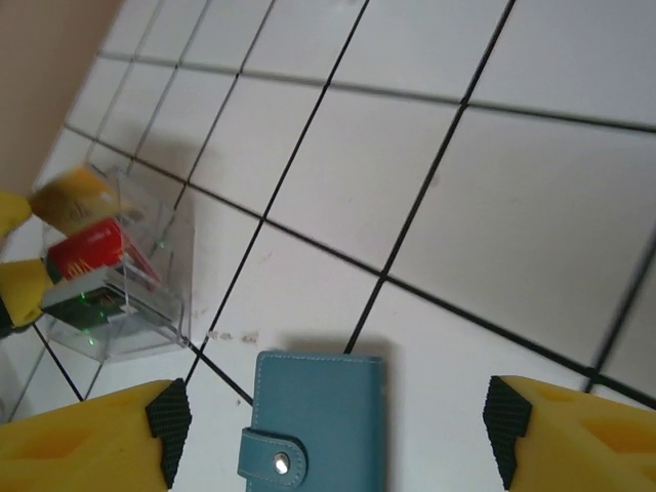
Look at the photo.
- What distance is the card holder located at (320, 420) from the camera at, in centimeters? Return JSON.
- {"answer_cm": 19.2}
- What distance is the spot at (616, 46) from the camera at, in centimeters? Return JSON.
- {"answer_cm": 17.8}
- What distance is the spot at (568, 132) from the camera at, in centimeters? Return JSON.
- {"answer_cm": 18.0}
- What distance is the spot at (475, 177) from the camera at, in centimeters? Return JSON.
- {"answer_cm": 19.8}
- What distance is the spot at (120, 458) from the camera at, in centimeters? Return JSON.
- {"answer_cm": 6.7}
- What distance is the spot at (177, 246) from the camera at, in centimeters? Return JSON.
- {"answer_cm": 30.9}
